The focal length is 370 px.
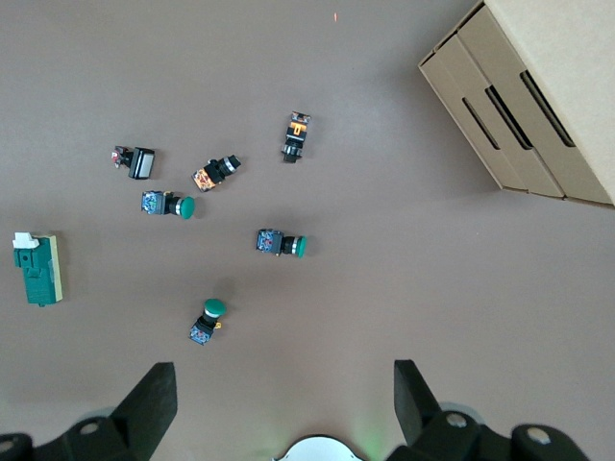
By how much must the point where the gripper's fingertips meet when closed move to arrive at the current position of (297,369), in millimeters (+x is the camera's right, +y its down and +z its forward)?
(-12, 194, 523)

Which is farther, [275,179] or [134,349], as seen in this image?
[134,349]

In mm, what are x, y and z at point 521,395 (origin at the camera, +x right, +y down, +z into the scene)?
(389, 301, 677)

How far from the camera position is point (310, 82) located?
1.922 ft

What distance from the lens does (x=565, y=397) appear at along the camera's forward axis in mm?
674

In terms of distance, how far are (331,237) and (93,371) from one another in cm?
52.3

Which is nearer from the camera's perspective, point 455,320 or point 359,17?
point 359,17

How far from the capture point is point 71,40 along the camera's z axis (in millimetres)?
588

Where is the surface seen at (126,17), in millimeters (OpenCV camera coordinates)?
(-288, -337, 578)

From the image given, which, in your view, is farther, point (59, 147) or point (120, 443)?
point (59, 147)

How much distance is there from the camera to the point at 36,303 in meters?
0.65

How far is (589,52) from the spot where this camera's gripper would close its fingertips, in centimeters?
38.2

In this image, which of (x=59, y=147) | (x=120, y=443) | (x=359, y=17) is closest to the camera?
(x=120, y=443)

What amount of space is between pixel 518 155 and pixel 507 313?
0.31 meters

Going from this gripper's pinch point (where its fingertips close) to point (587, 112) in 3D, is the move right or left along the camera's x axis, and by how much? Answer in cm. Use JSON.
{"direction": "right", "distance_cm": 26.9}

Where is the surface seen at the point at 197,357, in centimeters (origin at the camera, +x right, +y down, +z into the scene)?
(-20.9, 23.5, 69.0)

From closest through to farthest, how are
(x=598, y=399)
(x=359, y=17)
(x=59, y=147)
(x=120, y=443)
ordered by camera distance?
(x=120, y=443), (x=359, y=17), (x=59, y=147), (x=598, y=399)

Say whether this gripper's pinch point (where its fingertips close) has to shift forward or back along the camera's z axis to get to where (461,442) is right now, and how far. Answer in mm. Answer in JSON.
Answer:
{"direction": "back", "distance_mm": 69}

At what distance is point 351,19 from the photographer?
0.56 metres

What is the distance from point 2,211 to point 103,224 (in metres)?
0.18

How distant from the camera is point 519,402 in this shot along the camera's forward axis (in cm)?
68.1

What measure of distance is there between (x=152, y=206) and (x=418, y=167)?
0.44m

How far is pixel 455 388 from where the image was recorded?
0.68 metres

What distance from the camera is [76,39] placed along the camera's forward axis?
58.7 cm

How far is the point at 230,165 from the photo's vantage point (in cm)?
59.3

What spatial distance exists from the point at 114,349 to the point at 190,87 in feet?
1.62

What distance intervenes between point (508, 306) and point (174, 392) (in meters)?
0.64
